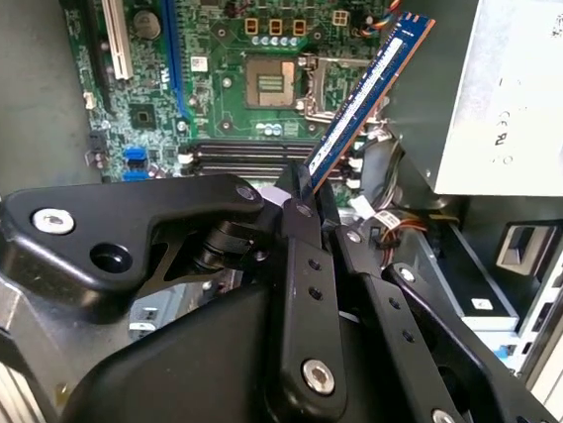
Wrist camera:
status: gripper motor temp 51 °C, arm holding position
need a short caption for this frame Gripper holding a stick above a motherboard
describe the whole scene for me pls A black gripper reaches into an open computer case, holding a blue memory module at an angle. Behind it is a green motherboard with a processor socket, dark memory slots and other connectors. A bare metal box and some bundled wires are on the right.
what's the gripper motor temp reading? 51 °C
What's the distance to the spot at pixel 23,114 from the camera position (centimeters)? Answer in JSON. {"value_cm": 26.3}
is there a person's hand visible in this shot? No
